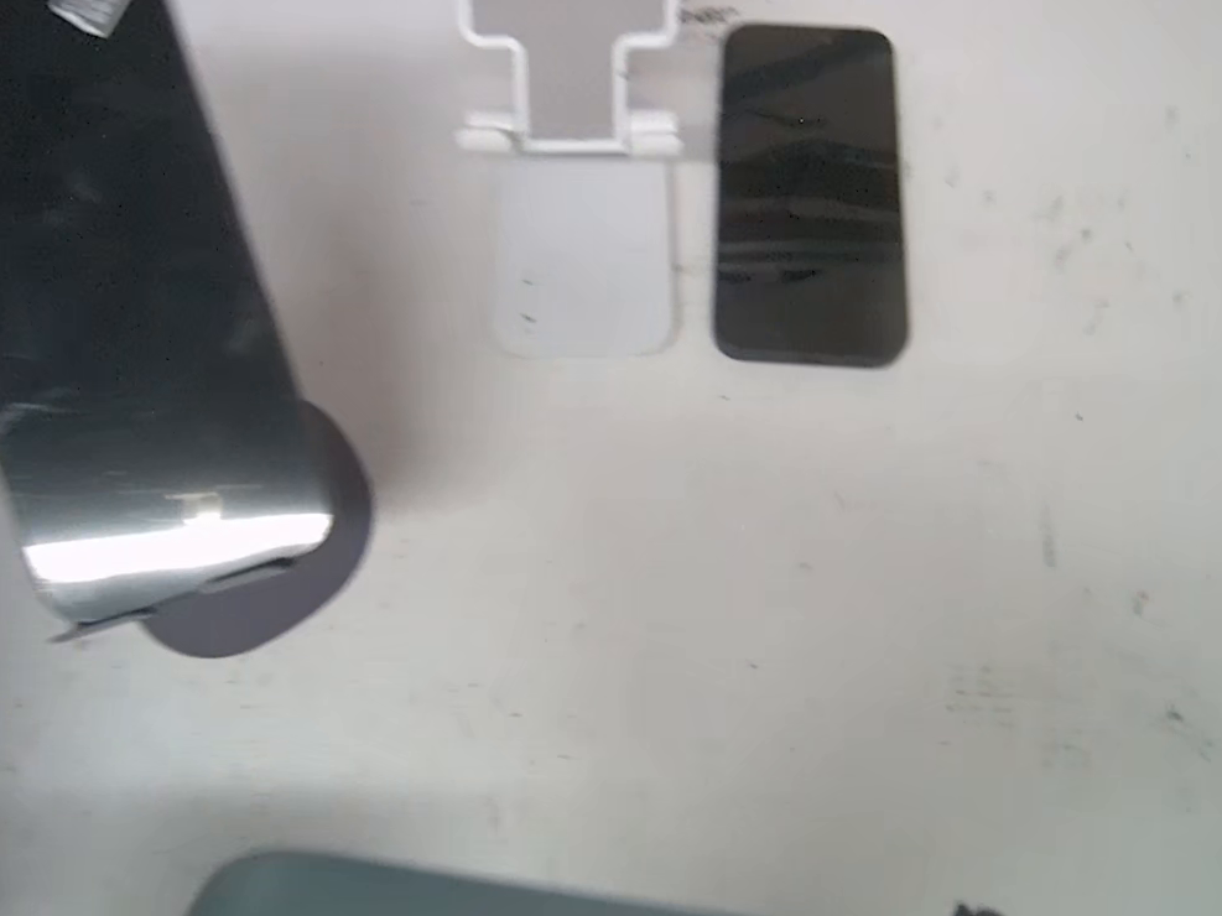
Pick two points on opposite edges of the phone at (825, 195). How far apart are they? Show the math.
Actual span ≈ 6.9 cm
Opposite edges: (718, 192), (899, 198)
Span in the image = √((899 - 718)² + (198 - 192)²) = 181 px
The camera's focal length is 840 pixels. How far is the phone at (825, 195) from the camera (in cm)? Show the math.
Distance = focal length · actual span / span in the image = 840 · 6.9 / 181 = 32.0 cm
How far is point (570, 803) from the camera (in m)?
0.248
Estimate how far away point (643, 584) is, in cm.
27.3
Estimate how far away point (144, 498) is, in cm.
20.6
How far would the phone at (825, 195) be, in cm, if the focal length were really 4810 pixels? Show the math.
Distance = focal length · actual span / span in the image = 4810 · 6.9 / 181 = 183.4 cm
